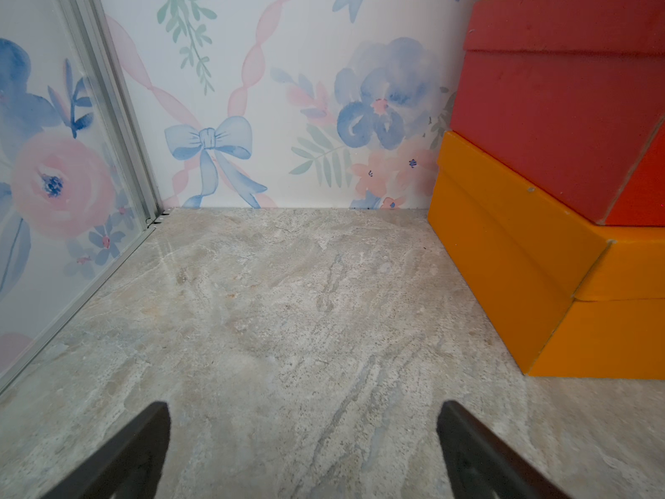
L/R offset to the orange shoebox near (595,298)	Right by 0.178 meters.
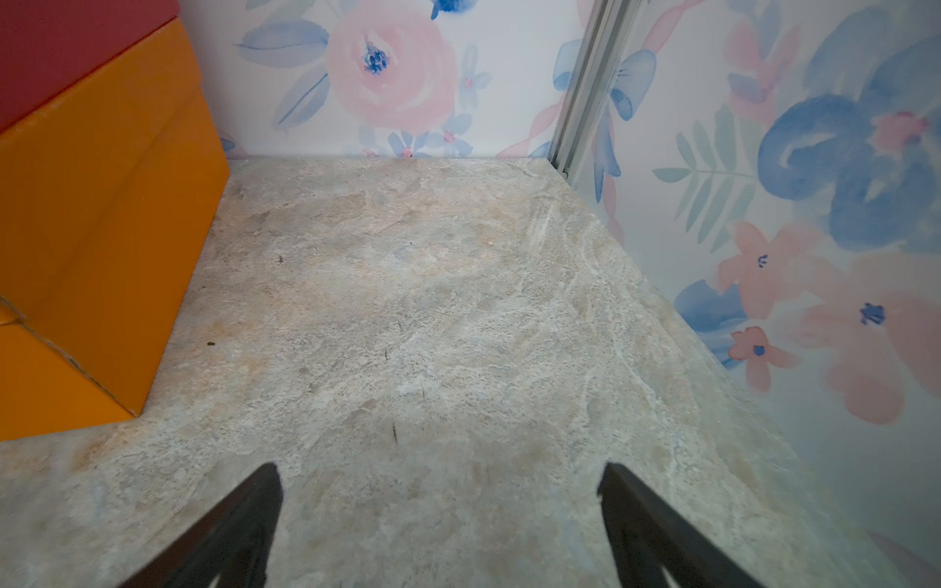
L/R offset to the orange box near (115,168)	Left by 0.173 meters.
